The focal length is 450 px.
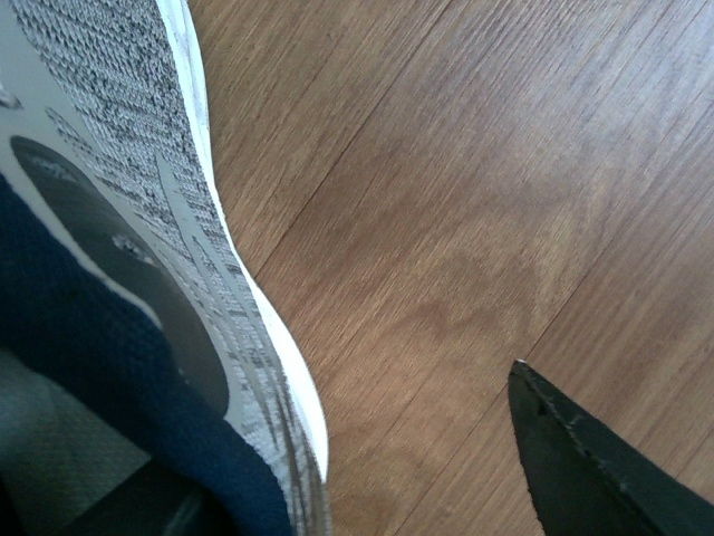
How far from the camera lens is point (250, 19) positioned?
139mm

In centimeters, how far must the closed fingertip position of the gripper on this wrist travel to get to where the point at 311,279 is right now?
6.5

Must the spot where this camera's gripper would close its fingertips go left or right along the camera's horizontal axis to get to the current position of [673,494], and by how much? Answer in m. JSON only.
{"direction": "right", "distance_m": 0.037}

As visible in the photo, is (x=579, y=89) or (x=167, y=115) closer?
(x=167, y=115)

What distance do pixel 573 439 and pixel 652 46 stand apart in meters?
0.169

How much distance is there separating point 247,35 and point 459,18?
73 millimetres

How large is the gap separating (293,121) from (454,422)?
0.131 m

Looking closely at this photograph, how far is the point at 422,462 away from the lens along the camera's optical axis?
18.0 centimetres

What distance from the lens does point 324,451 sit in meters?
0.170

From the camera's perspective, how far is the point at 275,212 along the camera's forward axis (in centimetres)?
15.1

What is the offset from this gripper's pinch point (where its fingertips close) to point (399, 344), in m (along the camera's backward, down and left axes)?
(-0.069, 0.005, -0.008)

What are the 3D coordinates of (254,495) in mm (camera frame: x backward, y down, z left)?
(-72, 36, 17)

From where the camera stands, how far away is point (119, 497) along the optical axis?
0.198 ft

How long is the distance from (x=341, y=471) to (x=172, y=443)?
12.4cm

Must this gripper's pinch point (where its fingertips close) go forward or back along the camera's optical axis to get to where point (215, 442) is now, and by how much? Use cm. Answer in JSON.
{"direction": "back", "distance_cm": 3.3}

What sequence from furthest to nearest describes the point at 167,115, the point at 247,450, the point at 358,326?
the point at 358,326 → the point at 167,115 → the point at 247,450

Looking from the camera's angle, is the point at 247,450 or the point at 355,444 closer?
the point at 247,450

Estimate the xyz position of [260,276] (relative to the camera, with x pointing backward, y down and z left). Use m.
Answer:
(-0.153, 0.001, 0.033)

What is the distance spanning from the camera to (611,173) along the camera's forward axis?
17.6cm

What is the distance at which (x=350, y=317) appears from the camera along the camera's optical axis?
0.536 ft

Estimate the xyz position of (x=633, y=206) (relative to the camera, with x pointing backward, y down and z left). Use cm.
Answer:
(-18.1, -2.8, -11.3)

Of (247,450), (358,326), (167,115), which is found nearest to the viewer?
(247,450)

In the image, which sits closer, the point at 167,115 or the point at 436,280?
the point at 167,115

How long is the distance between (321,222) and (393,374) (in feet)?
0.210

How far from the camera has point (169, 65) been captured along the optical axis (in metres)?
0.132

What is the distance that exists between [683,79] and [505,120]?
0.256ft

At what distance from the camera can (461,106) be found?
159 millimetres
